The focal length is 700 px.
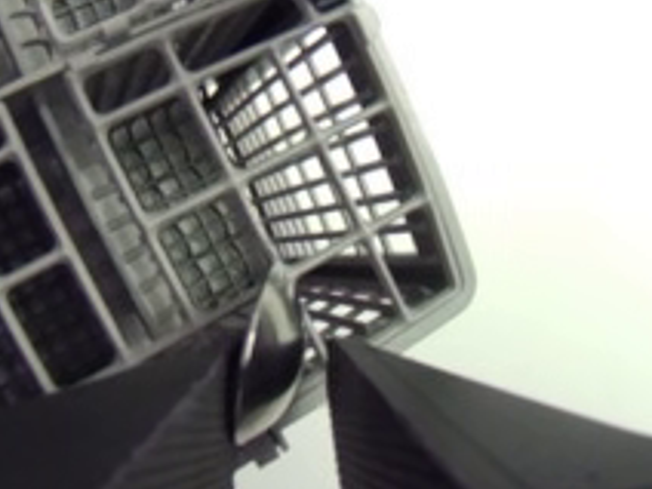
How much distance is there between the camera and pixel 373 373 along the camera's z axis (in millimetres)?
79

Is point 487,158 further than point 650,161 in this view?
No

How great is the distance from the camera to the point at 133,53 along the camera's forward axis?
0.367 feet

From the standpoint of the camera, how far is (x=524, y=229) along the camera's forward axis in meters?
0.284

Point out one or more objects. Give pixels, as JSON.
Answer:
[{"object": "mesh dividers", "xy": [103, 198]}, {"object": "slim metal utensil", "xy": [266, 355]}]

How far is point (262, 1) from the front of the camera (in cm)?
12.3

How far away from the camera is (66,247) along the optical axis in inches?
4.26

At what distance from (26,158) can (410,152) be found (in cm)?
7.0

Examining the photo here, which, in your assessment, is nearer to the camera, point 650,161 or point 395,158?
point 395,158

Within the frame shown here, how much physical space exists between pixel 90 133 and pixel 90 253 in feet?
0.068

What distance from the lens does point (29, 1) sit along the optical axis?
0.353ft

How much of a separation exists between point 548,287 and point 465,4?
125 mm

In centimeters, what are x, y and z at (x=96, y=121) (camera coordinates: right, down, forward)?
(-3.8, -2.0, 11.0)

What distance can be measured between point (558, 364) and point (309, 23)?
218mm

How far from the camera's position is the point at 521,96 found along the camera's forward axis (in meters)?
0.285

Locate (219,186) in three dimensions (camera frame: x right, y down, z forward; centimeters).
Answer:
(-1.8, -1.0, 12.0)

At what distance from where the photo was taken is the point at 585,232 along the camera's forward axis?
0.296 m

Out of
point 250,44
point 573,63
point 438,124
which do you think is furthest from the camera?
point 573,63
